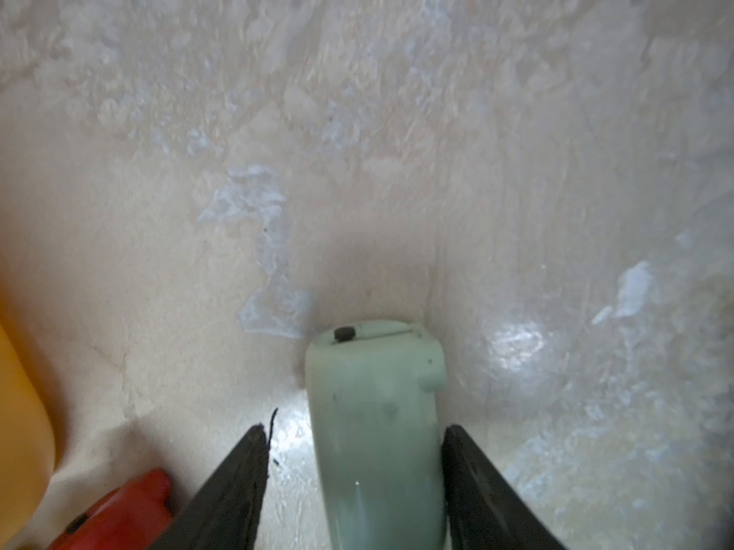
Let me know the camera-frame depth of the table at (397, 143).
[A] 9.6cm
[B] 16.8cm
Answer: [A]
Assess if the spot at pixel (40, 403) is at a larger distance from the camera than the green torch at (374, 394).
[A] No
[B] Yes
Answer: [B]
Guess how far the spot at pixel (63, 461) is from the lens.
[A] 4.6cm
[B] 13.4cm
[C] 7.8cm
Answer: [B]
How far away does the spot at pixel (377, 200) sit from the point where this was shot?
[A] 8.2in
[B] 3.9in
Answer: [B]
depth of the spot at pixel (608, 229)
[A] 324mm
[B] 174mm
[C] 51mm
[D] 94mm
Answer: [D]
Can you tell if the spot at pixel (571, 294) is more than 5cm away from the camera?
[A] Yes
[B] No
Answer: [A]
